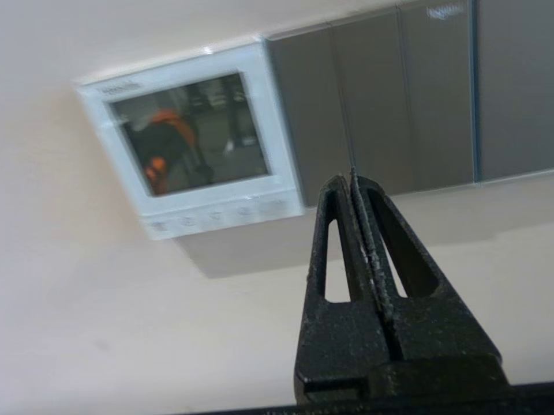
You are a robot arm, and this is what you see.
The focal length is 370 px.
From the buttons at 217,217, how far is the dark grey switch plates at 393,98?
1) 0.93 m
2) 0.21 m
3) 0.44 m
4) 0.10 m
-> 4
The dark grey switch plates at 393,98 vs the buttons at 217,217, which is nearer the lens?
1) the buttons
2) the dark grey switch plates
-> 2
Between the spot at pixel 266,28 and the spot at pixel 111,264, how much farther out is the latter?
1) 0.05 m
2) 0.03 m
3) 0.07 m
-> 3
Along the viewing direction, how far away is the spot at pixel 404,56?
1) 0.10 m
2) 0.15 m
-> 2
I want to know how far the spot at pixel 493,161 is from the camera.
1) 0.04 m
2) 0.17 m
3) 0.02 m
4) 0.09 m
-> 2
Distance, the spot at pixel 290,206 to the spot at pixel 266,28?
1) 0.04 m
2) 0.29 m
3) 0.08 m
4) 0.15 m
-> 3
